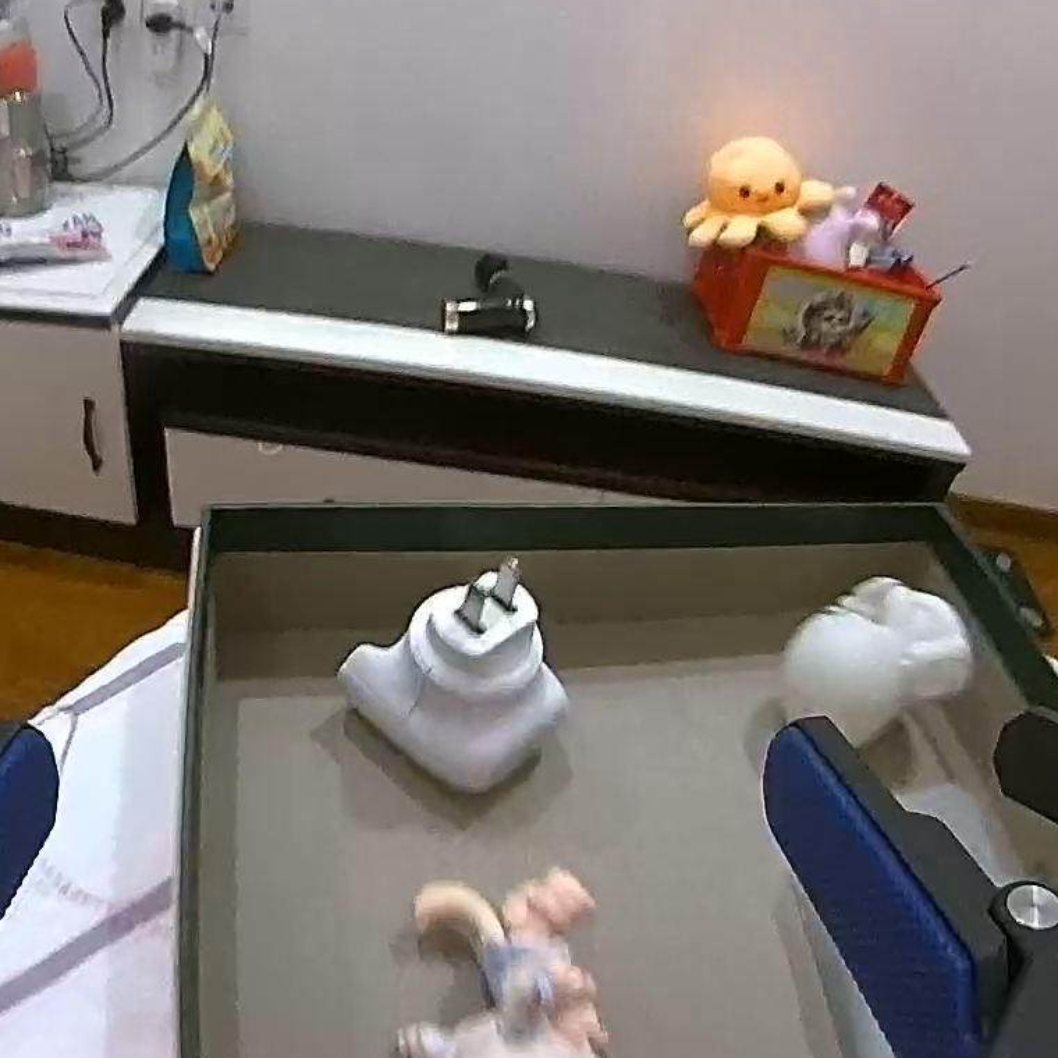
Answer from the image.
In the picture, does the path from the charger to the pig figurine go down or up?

Down.

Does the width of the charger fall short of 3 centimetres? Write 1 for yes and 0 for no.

0

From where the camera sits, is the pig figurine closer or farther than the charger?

Closer.

